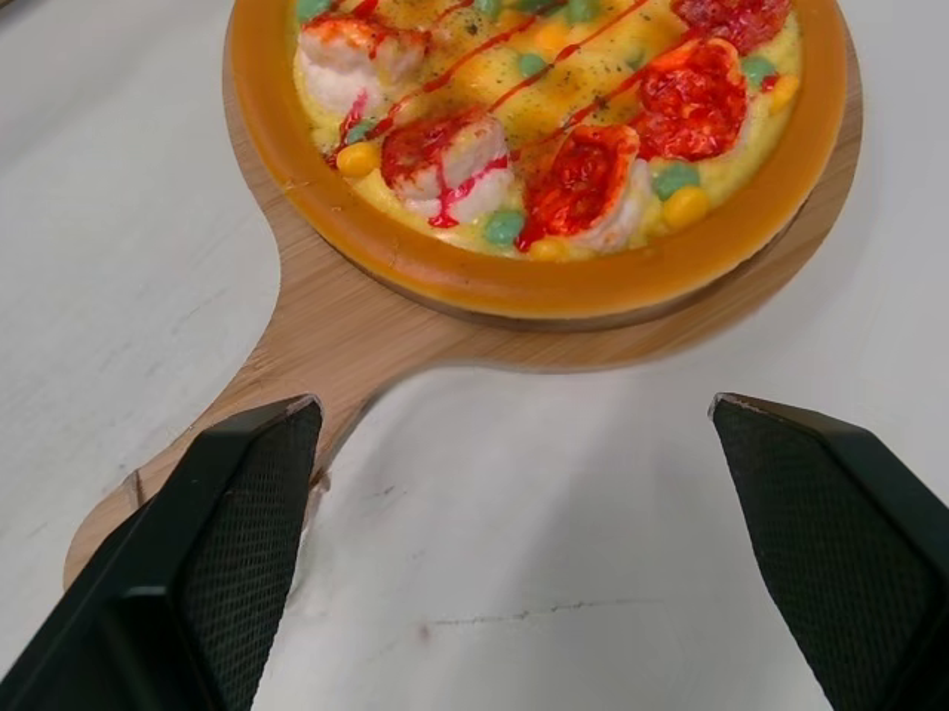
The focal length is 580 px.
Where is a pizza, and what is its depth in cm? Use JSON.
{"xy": [519, 129], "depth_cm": 15.2}
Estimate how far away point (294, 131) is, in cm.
15.4
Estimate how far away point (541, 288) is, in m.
0.14
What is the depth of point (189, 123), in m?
0.18
